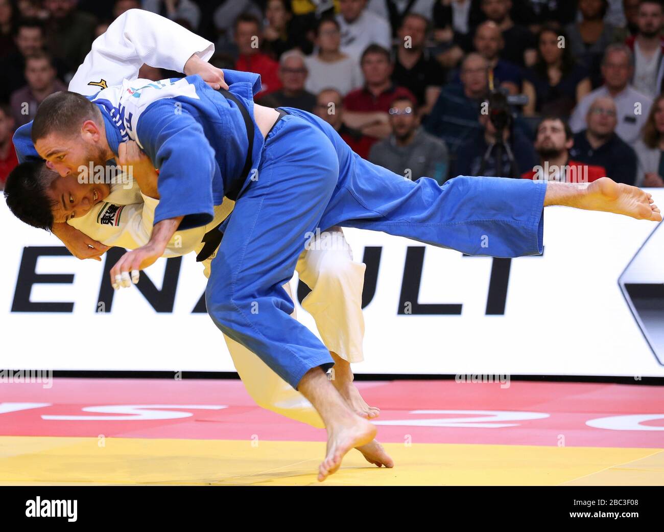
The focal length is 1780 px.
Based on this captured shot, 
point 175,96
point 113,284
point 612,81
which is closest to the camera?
point 113,284

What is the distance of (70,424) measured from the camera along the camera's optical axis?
351 inches

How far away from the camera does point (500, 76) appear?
15.0 meters

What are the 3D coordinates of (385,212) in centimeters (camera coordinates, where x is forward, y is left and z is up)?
(689, -21, 21)

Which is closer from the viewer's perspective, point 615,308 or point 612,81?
point 615,308

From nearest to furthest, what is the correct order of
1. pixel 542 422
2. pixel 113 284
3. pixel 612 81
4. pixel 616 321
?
pixel 113 284 < pixel 542 422 < pixel 616 321 < pixel 612 81

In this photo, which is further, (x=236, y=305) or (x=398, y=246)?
(x=398, y=246)

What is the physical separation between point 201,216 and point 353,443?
34.9 inches

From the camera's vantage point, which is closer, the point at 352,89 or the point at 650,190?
the point at 650,190

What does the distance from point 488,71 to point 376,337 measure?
4242mm

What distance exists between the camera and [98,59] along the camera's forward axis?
24.7 feet

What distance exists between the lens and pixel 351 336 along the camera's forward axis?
6.98 m

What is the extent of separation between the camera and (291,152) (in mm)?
6551

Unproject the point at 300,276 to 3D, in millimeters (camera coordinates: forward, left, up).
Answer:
(7219, 127, -43)

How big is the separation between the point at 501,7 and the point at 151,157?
10.4 meters

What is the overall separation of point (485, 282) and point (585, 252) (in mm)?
629

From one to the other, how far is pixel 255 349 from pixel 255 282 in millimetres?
230

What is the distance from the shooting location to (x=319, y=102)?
14508 mm

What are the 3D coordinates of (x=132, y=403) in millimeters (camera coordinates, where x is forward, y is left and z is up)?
(9992, 1117, -772)

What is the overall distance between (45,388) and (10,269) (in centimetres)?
99

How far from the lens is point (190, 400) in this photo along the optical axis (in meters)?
10.2

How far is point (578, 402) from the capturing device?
965 cm

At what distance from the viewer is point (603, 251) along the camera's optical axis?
10.7 meters
